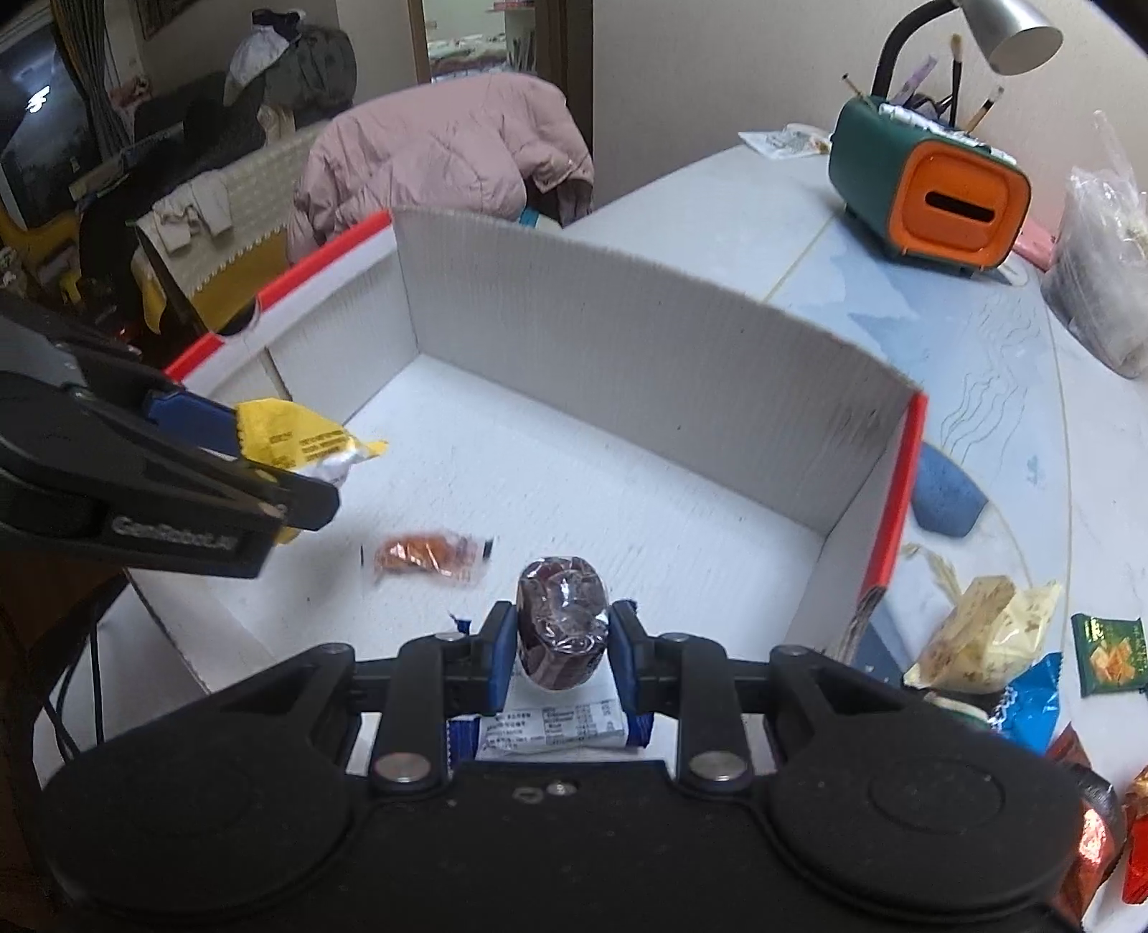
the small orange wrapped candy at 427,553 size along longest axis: 5.6 centimetres.
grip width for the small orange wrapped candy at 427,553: 2.1 centimetres.
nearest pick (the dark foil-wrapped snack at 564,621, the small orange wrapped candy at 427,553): The dark foil-wrapped snack.
